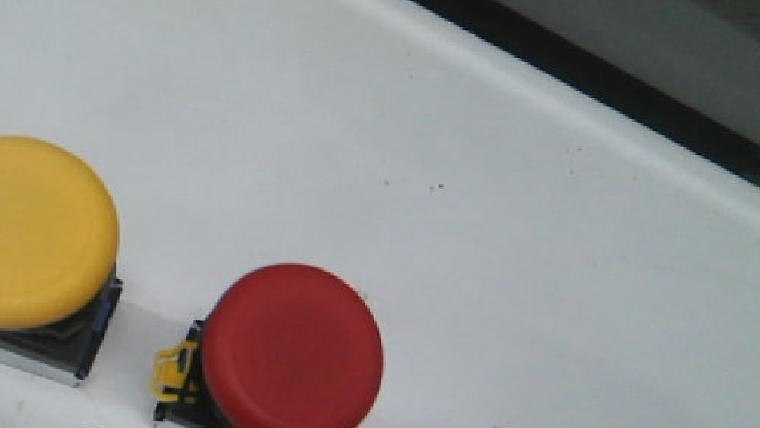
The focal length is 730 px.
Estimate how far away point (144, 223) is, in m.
0.223
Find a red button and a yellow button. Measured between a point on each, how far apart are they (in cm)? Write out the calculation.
Red button: at (291, 347), depth ≈ 14.7 cm
Yellow button: at (12, 217), depth ≈ 13.9 cm
Gap across the image ≈ 5.8 cm
Depth gap = 14.7 - 13.9 = 0.8 cm
Total distance = √(gap across the image² + depth gap²) = √(5.8² + 0.8²) = 5.9 cm
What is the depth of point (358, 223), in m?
0.242
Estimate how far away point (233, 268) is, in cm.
22.7
